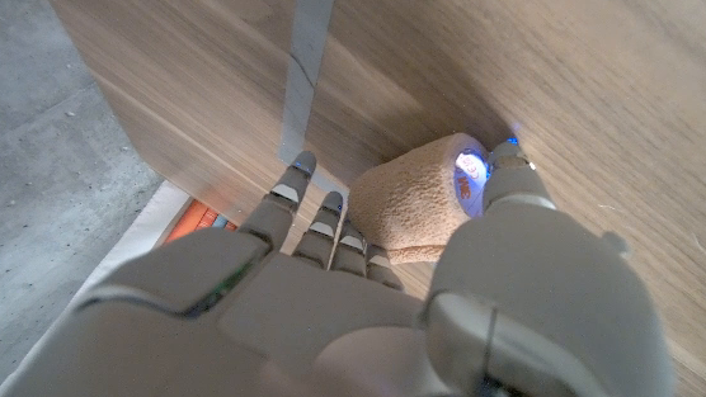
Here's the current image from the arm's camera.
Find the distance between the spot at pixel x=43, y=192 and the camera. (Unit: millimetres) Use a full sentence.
The camera's distance to the spot at pixel x=43, y=192 comes out to 344 millimetres.

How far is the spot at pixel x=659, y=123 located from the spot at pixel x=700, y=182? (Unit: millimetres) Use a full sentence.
Measured in 3D, the distance from the spot at pixel x=659, y=123 to the spot at pixel x=700, y=182 is 33 millimetres.

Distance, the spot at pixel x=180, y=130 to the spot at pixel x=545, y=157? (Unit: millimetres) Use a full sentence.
From the spot at pixel x=180, y=130 to the spot at pixel x=545, y=157 it is 319 millimetres.

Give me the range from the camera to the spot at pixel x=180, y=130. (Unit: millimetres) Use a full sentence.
The spot at pixel x=180, y=130 is at a depth of 302 millimetres.

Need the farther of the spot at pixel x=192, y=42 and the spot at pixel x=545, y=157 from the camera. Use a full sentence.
In this photo, of the spot at pixel x=192, y=42 and the spot at pixel x=545, y=157, the more distant one is the spot at pixel x=192, y=42.

